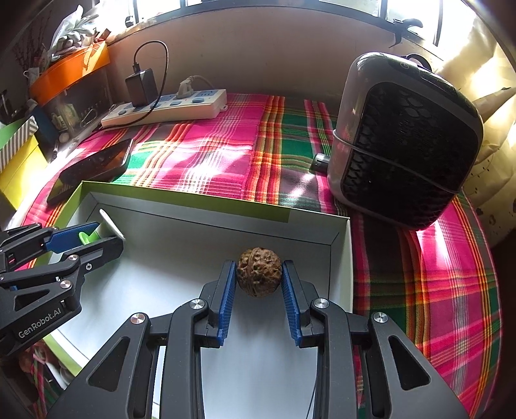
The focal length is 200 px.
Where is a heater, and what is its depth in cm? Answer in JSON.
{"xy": [406, 141], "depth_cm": 9.3}
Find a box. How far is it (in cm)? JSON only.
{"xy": [342, 258], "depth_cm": 11.0}
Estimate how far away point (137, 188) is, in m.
0.131
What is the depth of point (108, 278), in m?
0.122
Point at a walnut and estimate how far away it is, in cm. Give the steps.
Location: (258, 272)
Opposite edges: (259, 247), (259, 297)
Apparent size = 297 - 247 = 50 px
True size ≈ 2.9 cm
Depth = focal length × true size / apparent size = 200 × 2.9 / 50 = 11.6 cm
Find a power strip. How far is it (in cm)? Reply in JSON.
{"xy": [163, 109], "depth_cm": 25.8}
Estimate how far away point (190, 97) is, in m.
0.274
